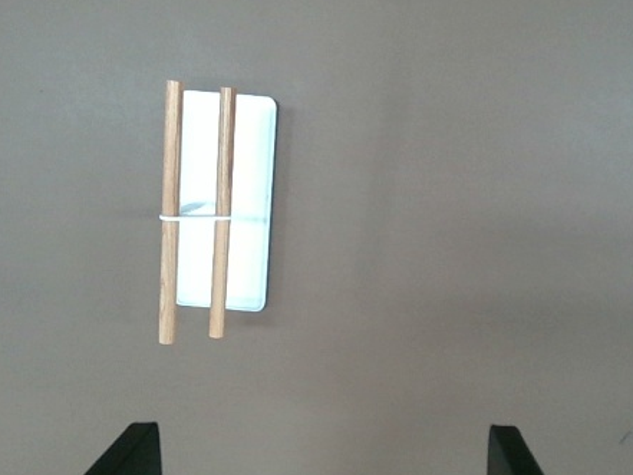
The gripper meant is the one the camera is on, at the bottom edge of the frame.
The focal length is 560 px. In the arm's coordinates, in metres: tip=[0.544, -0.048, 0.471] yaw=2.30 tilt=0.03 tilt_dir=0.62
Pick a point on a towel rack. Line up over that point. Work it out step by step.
Towel rack: at (218, 215)
Going straight down, the gripper lands at: (352, 252)
Offset right in the picture ≈ -0.125 m
Offset up in the picture ≈ 0.051 m
Picture right, in the arm's axes = (cos(yaw), sin(yaw)) = (cos(2.30), sin(2.30)) = (-0.666, 0.746)
Picture up, in the arm's axes = (-sin(yaw), cos(yaw)) = (-0.746, -0.666)
Move = offset right × picture right + offset up × picture up = -0.125 × (-0.666, 0.746) + 0.051 × (-0.746, -0.666) = (0.045, -0.127) m
Goal = tip + move = (0.544, -0.048) + (0.045, -0.127) = (0.589, -0.175) m
Distance to move = √(0.045² + (-0.127)²) = 0.135 m
Lined up already (within 0.02 m)? 0.135 ≥ 0.02, so no
